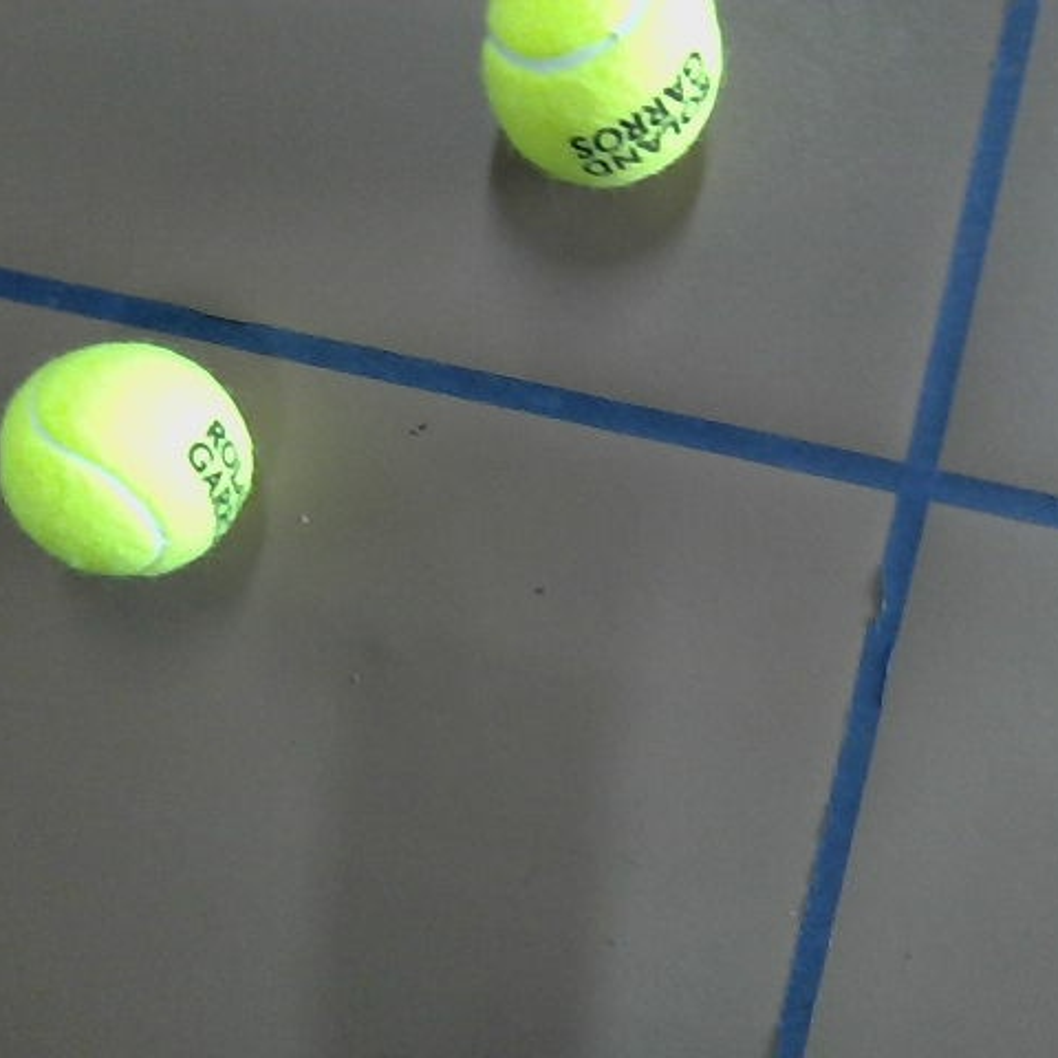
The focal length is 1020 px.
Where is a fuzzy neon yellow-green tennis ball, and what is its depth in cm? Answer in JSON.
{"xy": [124, 441], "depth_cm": 27.5}
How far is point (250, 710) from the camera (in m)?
0.337
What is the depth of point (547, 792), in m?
0.330
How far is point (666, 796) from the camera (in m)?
0.328
